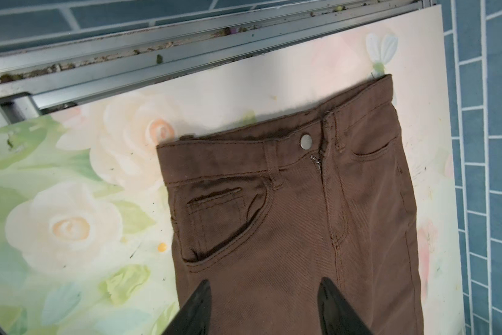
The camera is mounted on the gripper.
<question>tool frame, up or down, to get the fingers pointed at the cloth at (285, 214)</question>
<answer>down</answer>
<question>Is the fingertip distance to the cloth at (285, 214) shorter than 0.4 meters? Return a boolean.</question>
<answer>true</answer>
